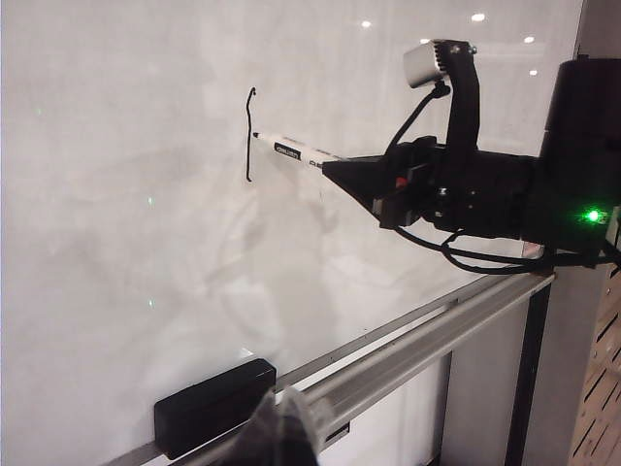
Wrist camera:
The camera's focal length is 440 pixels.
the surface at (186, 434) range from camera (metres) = 0.409
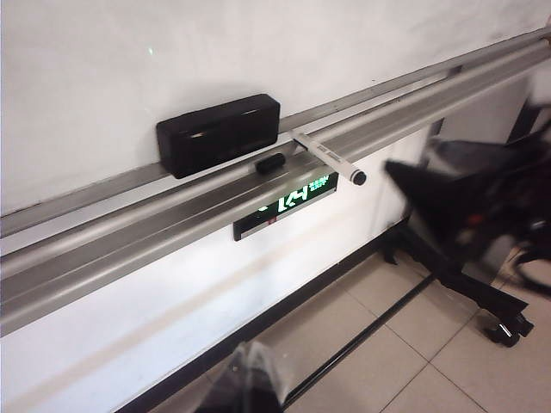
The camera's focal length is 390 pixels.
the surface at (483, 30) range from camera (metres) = 0.655
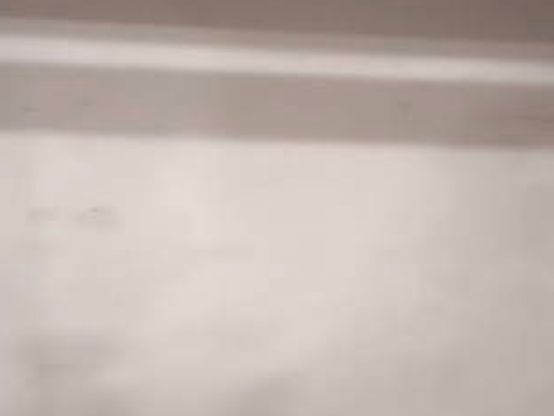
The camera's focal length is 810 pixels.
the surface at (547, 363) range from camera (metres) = 0.807
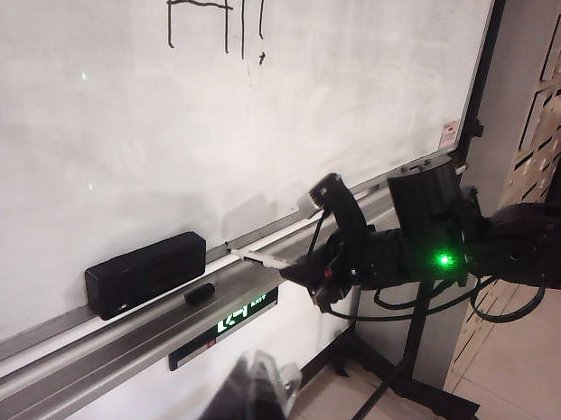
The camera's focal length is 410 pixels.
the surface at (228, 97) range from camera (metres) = 0.447
